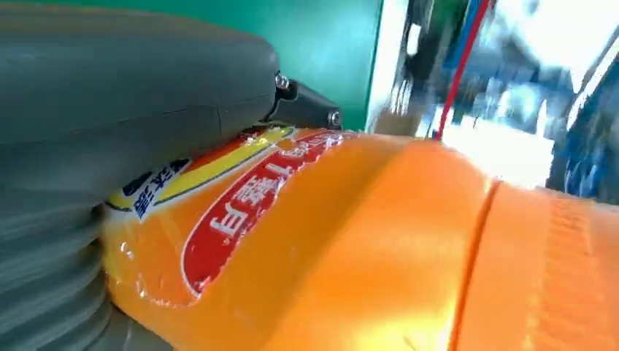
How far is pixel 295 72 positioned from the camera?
0.502 metres

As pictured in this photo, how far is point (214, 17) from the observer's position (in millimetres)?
327

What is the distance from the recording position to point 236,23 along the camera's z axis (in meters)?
0.358
